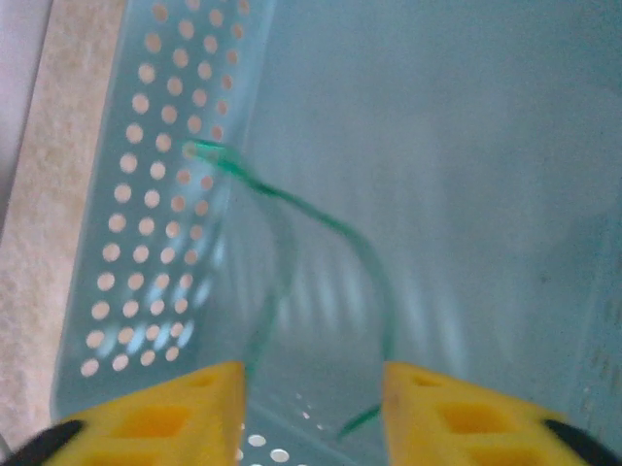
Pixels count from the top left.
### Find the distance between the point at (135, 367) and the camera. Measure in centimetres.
21.0 cm

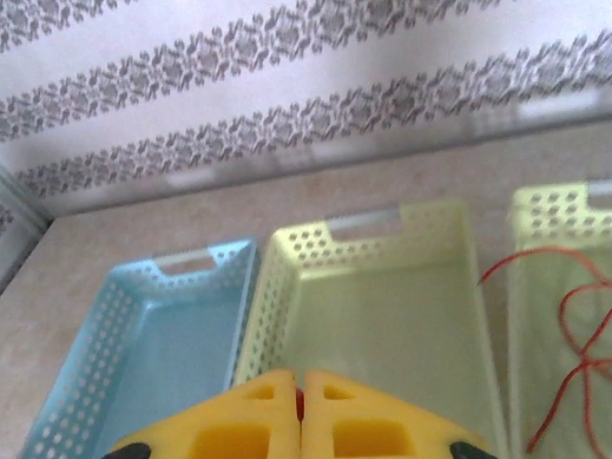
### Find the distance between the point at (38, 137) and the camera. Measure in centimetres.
78.0 cm

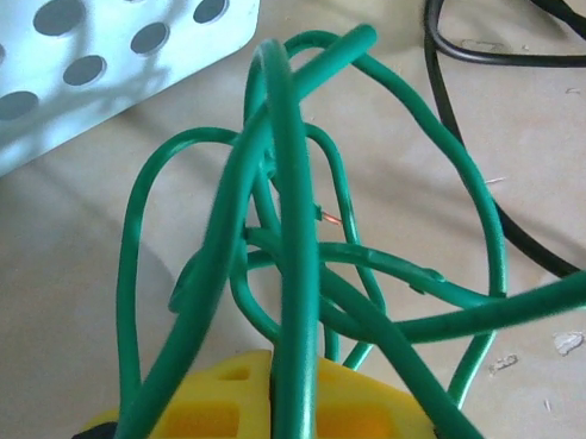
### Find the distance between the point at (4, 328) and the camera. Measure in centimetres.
9.4 cm

